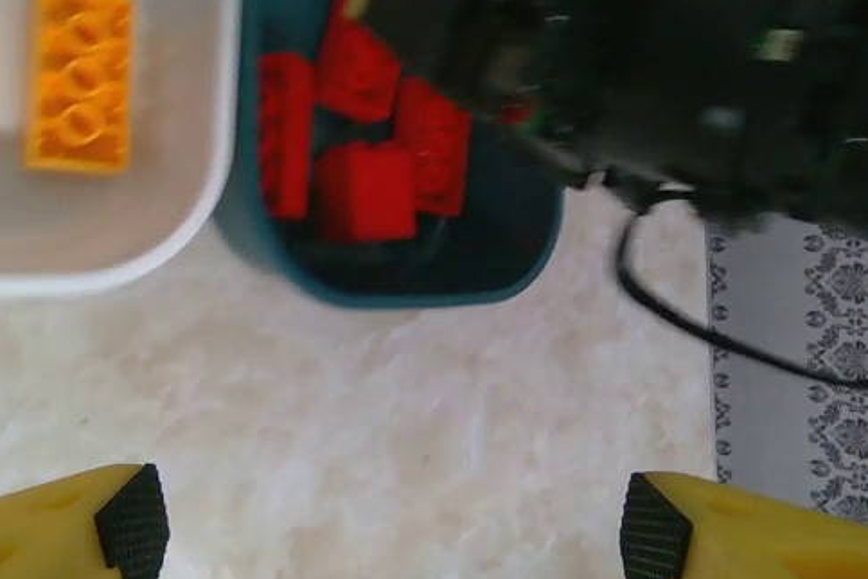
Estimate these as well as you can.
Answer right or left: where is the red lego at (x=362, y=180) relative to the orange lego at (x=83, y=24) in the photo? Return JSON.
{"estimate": "right"}
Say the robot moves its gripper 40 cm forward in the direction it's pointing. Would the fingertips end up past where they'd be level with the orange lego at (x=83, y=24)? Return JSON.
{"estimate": true}
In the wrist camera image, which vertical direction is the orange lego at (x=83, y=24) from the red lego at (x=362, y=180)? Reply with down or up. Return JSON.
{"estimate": "up"}
